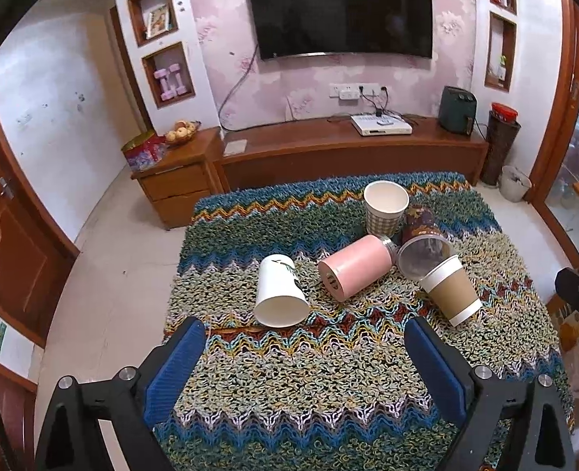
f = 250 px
[request] How far from the camera would you say point (423, 220) is, in centimeters? Just the number.
[reply] 35
[request] Quick one: depth of point (345, 317), in centimeters? Just the number.
[reply] 33
[request] Which lies at the greater depth: point (136, 400) or the zigzag knitted cloth at pixel (302, 406)?
[reply] zigzag knitted cloth at pixel (302, 406)
[request] Which lies at a shorter distance from the camera: point (258, 226) or point (344, 124)?
[reply] point (258, 226)
